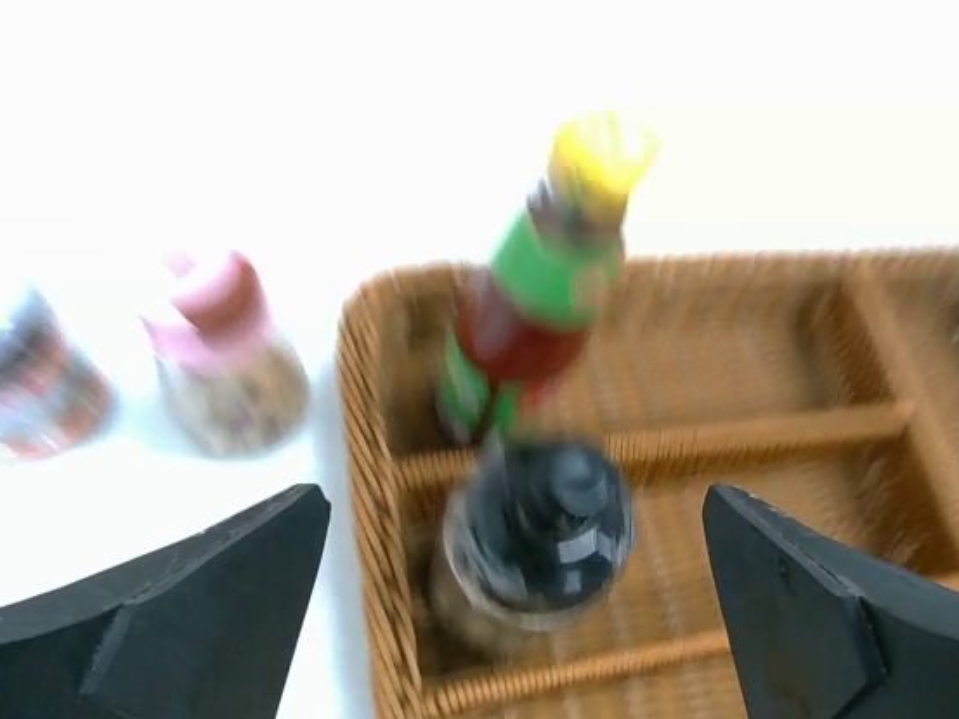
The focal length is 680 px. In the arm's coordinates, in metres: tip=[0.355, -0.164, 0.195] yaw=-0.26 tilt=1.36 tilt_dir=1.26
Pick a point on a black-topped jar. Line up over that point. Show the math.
Black-topped jar: at (536, 537)
Spot straight below the gripper: (460, 587)
Error right in the picture ≈ 0.018 m
Error up in the picture ≈ 0.009 m
Picture right, in the arm's axes = (cos(yaw), sin(yaw)) = (cos(-0.26), sin(-0.26)) = (0.966, -0.257)
Picture up, in the arm's axes = (-sin(yaw), cos(yaw)) = (0.257, 0.966)
Move = error right × picture right + error up × picture up = 0.018 × (0.966, -0.257) + 0.009 × (0.257, 0.966) = (0.020, 0.004) m
New position = tip + move = (0.355, -0.164) + (0.020, 0.004) = (0.375, -0.160) m
Distance to move = √(0.020² + 0.004²) = 0.02040 m
Lined up before the move (within 0.02 m)? 0.02040 ≥ 0.02, so no
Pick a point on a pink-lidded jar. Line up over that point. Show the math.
Pink-lidded jar: at (236, 388)
Spot straight below the gripper: (460, 587)
Error right in the picture ≈ -0.091 m
Error up in the picture ≈ 0.084 m
Picture right, in the arm's axes = (cos(yaw), sin(yaw)) = (cos(-0.26), sin(-0.26)) = (0.966, -0.257)
Picture up, in the arm's axes = (-sin(yaw), cos(yaw)) = (0.257, 0.966)
Move = error right × picture right + error up × picture up = -0.091 × (0.966, -0.257) + 0.084 × (0.257, 0.966) = (-0.066, 0.105) m
New position = tip + move = (0.355, -0.164) + (-0.066, 0.105) = (0.289, -0.059) m
Distance to move = √((-0.066)² + 0.105²) = 0.124 m
Lined up before the move (within 0.02 m)? 0.124 ≥ 0.02, so no
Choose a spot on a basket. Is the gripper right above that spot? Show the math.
Basket: at (890, 394)
Spot straight below the gripper: (460, 587)
Error right in the picture ≈ 0.220 m
Error up in the picture ≈ 0.119 m
Picture right, in the arm's axes = (cos(yaw), sin(yaw)) = (cos(-0.26), sin(-0.26)) = (0.966, -0.257)
Picture up, in the arm's axes = (-sin(yaw), cos(yaw)) = (0.257, 0.966)
Move = error right × picture right + error up × picture up = 0.220 × (0.966, -0.257) + 0.119 × (0.257, 0.966) = (0.243, 0.058) m
New position = tip + move = (0.355, -0.164) + (0.243, 0.058) = (0.598, -0.106) m
Distance to move = √(0.243² + 0.058²) = 0.250 m
Lined up (within 0.02 m)? 0.250 ≥ 0.02, so no
